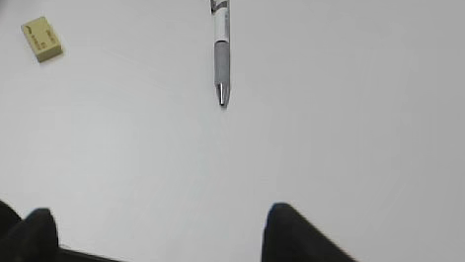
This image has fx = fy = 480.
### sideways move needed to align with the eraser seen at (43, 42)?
8.9 cm to the left

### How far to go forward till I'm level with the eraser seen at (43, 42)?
28.5 cm

